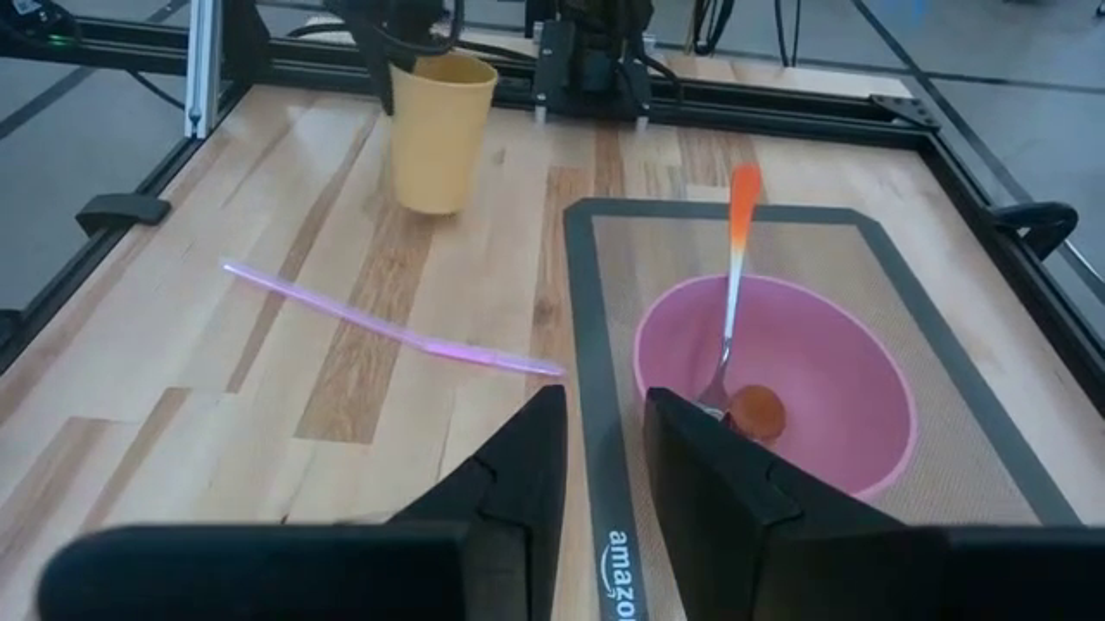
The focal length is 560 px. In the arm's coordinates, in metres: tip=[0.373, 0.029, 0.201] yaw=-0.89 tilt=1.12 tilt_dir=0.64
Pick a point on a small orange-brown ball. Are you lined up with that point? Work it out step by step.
Small orange-brown ball: pixel (757, 411)
Where the gripper would land, going straight down: below the picture
Error right in the picture ≈ 0.132 m
Error up in the picture ≈ 0.135 m
Picture right, in the arm's axes = (cos(yaw), sin(yaw)) = (cos(-0.89), sin(-0.89)) = (0.629, -0.777)
Picture up, in the arm's axes = (-sin(yaw), cos(yaw)) = (0.777, 0.629)
Move = error right * picture right + error up * picture up = 0.132 * (0.629, -0.777) + 0.135 * (0.777, 0.629) = (0.188, -0.018) m
Goal = tip + move = (0.373, 0.029) + (0.188, -0.018) = (0.561, 0.011) m
Length of the move = sqrt(0.188^2 + (-0.018)^2) = 0.189 m
Lined up (within 0.02 m)? 0.189 >= 0.02, so no
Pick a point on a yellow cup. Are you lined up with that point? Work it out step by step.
Yellow cup: pixel (439, 128)
Where the gripper would land, going straight down: below the picture
Error right in the picture ≈ -0.084 m
Error up in the picture ≈ 0.311 m
Picture right, in the arm's axes = (cos(yaw), sin(yaw)) = (cos(-0.89), sin(-0.89)) = (0.629, -0.777)
Picture up, in the arm's axes = (-sin(yaw), cos(yaw)) = (0.777, 0.629)
Move = error right * picture right + error up * picture up = -0.084 * (0.629, -0.777) + 0.311 * (0.777, 0.629) = (0.189, 0.261) m
Goal = tip + move = (0.373, 0.029) + (0.189, 0.261) = (0.562, 0.290) m
Length of the move = sqrt(0.189^2 + 0.261^2) = 0.322 m
Lined up (within 0.02 m)? 0.322 >= 0.02, so no
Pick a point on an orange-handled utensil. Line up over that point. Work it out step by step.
Orange-handled utensil: pixel (736, 259)
Where the gripper would land, going straight down: below the picture
Error right in the picture ≈ 0.113 m
Error up in the picture ≈ 0.201 m
Picture right, in the arm's axes = (cos(yaw), sin(yaw)) = (cos(-0.89), sin(-0.89)) = (0.629, -0.777)
Picture up, in the arm's axes = (-sin(yaw), cos(yaw)) = (0.777, 0.629)
Move = error right * picture right + error up * picture up = 0.113 * (0.629, -0.777) + 0.201 * (0.777, 0.629) = (0.227, 0.039) m
Goal = tip + move = (0.373, 0.029) + (0.227, 0.039) = (0.600, 0.068) m
Length of the move = sqrt(0.227^2 + 0.039^2) = 0.230 m
Lined up already (within 0.02 m)? 0.230 >= 0.02, so no
